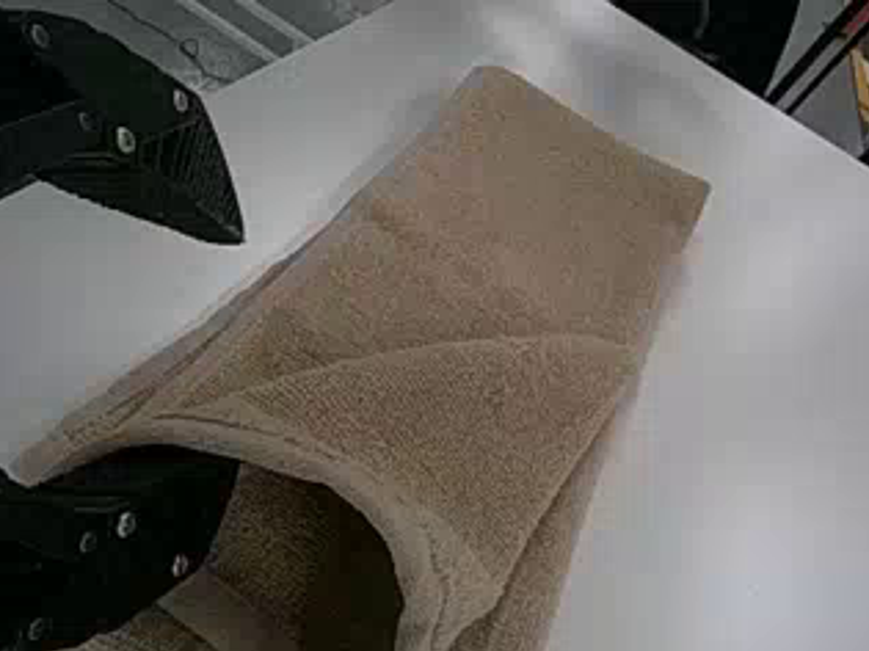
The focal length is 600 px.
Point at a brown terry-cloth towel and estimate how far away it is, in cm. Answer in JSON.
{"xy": [406, 379], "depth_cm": 24.4}
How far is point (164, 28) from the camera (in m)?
1.63
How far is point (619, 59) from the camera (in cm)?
57.4
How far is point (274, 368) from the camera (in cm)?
23.9
